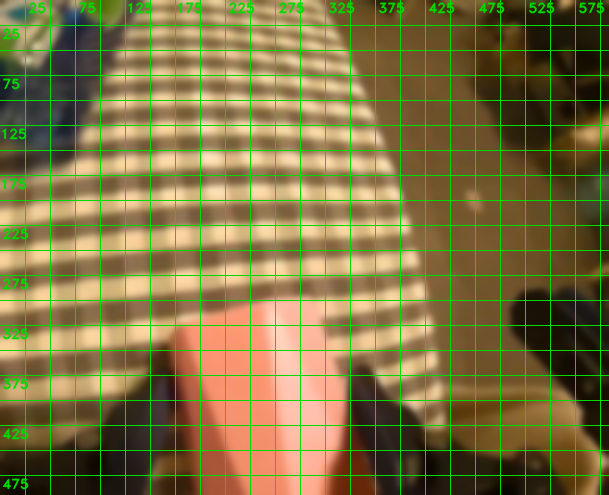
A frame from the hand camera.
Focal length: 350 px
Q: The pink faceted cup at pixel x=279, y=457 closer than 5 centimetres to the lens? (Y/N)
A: N
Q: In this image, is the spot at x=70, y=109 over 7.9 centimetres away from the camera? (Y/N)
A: Y
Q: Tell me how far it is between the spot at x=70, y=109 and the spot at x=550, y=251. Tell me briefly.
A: Approximately 160.7 centimetres.
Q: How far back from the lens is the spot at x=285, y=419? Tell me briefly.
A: It's 8.6 centimetres away.
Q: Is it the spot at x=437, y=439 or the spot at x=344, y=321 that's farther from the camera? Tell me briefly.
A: It would be the spot at x=344, y=321.
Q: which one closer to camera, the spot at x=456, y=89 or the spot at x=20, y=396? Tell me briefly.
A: Pretty sure it's the spot at x=20, y=396.
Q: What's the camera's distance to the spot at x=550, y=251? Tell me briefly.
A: Around 122.6 centimetres.
